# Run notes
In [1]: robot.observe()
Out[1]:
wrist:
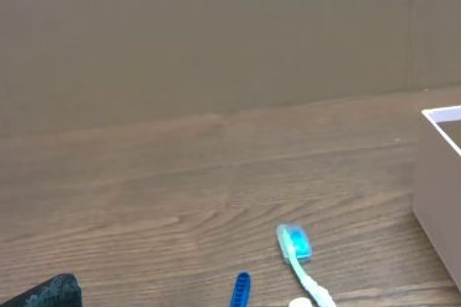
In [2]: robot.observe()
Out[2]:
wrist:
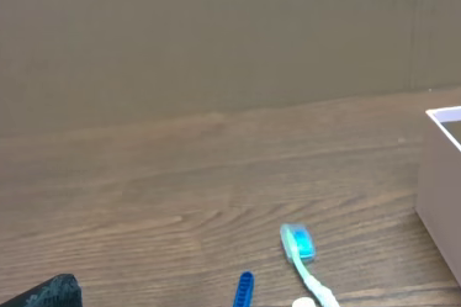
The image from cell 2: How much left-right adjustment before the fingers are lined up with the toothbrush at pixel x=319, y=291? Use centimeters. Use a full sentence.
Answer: The TCP must translate sideways to align with the toothbrush at pixel x=319, y=291, by 2.8 cm to the right.
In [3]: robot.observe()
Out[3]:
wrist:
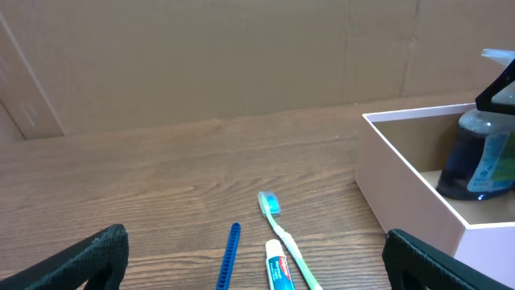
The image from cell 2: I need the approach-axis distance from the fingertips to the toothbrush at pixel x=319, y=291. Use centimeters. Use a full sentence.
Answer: The approach-axis offset between the TCP and the toothbrush at pixel x=319, y=291 is 14.5 cm.
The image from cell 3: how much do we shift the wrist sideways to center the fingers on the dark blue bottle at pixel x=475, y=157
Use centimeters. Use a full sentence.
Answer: The left/right displacement of the dark blue bottle at pixel x=475, y=157 relative to the tool tip is 24.2 cm to the right.
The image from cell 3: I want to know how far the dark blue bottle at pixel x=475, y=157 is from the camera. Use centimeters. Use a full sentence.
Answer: Measured from the camera, the dark blue bottle at pixel x=475, y=157 is 28.9 cm away.
